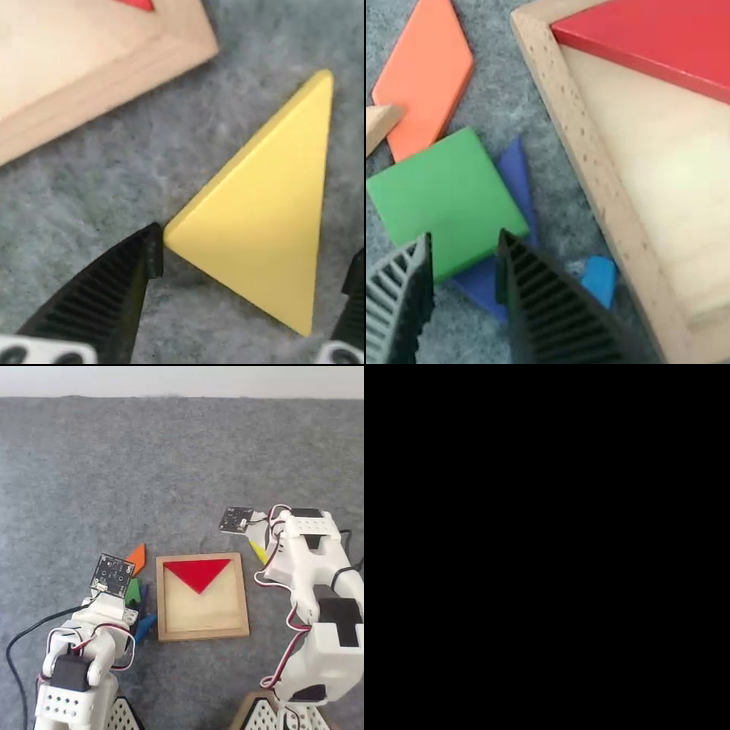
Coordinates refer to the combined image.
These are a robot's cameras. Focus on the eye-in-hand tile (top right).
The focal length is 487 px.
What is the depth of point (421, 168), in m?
0.140
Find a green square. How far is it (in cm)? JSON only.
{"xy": [445, 198], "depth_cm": 13.7}
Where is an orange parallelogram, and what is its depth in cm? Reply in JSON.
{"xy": [424, 69], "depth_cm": 15.7}
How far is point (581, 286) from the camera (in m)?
0.106
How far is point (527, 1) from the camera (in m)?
0.168
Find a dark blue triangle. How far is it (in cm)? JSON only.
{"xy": [516, 178], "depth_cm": 14.7}
